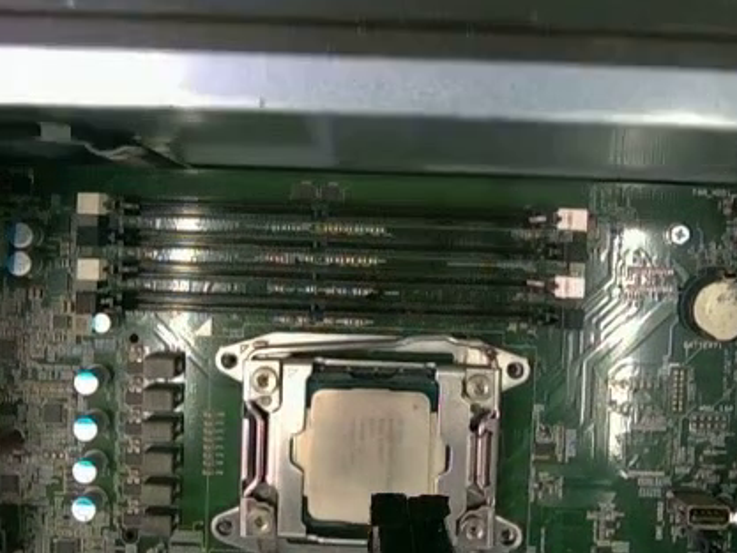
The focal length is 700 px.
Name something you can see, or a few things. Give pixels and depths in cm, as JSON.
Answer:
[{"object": "cpu cover", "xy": [265, 451], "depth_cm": 22.8}, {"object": "coin battery", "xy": [716, 308], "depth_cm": 22.6}]

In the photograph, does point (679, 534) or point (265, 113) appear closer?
point (265, 113)

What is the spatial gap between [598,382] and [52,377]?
18.0 centimetres

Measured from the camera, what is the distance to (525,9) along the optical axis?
0.080 meters

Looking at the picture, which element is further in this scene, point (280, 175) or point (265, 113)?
point (280, 175)

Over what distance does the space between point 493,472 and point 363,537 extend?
0.047m

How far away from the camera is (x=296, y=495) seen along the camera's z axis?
0.227 m

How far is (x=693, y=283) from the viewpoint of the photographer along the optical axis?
231mm

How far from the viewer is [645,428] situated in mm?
234

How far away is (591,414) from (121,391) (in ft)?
0.510

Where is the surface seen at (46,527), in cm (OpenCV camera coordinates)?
(-10.7, 8.4, 23.3)

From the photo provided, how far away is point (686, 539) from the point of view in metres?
0.236

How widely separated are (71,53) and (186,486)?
18.2 cm

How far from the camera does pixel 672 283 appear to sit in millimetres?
231

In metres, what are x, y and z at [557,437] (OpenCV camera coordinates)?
(0.062, 0.053, 0.234)

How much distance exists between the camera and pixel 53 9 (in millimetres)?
79

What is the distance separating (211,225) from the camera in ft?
0.747
